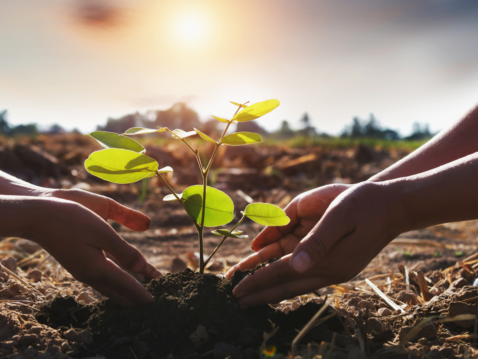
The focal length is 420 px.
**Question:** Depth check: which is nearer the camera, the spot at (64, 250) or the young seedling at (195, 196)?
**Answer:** the spot at (64, 250)

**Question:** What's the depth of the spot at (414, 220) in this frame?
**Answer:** 38.2cm

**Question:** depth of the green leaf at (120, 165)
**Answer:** 40.0cm

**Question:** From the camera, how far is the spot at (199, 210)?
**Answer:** 43.5cm

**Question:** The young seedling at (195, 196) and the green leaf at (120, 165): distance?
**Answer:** 8.3cm

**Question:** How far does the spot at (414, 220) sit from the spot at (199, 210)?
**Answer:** 20.6cm

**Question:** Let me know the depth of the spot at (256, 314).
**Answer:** 39.9cm

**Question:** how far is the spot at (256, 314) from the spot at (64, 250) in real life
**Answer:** 18.8cm

